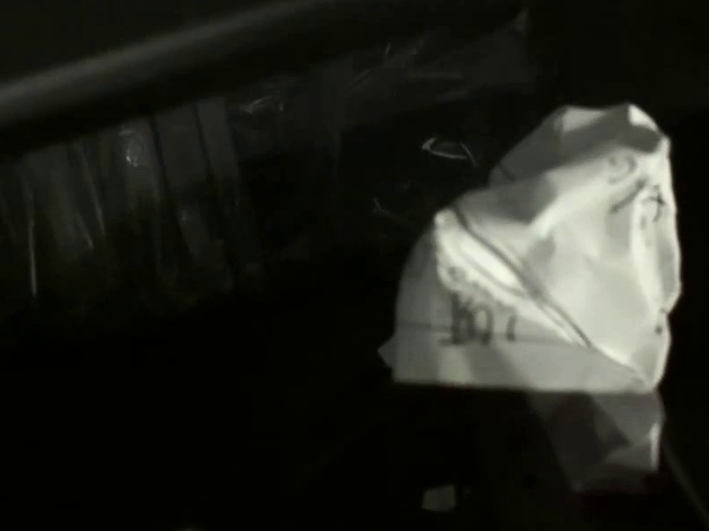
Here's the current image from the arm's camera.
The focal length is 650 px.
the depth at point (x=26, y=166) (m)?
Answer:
0.372 m
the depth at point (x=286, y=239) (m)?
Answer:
0.466 m
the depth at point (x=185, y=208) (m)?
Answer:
0.462 m
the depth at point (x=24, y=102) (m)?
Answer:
0.087 m
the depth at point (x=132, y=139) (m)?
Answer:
0.445 m
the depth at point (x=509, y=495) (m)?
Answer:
0.085 m
